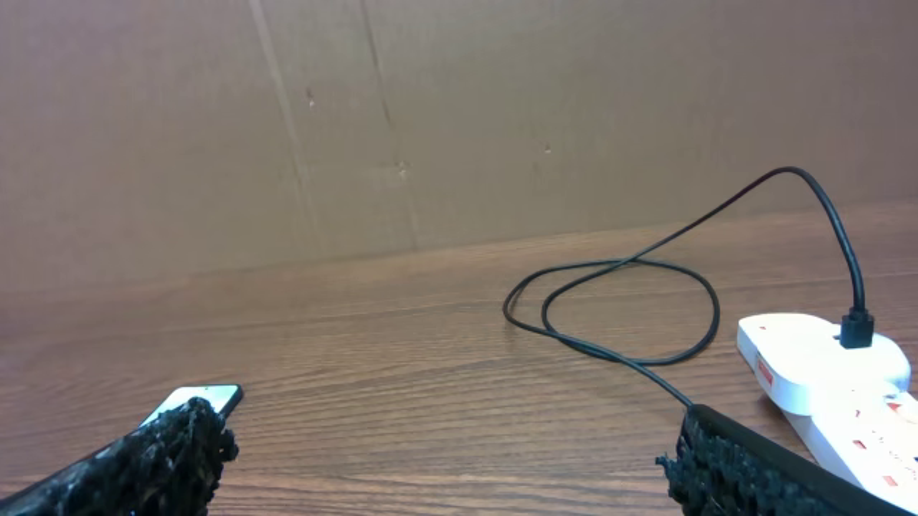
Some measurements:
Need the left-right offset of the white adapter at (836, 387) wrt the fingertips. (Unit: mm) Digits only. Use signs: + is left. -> -210
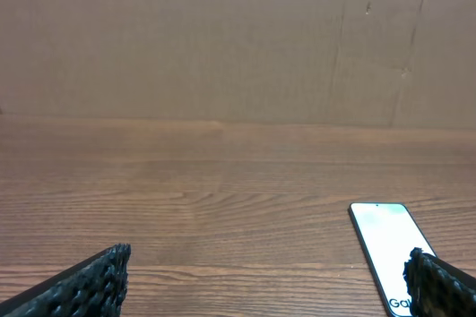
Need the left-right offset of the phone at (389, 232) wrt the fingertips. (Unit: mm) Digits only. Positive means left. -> -136
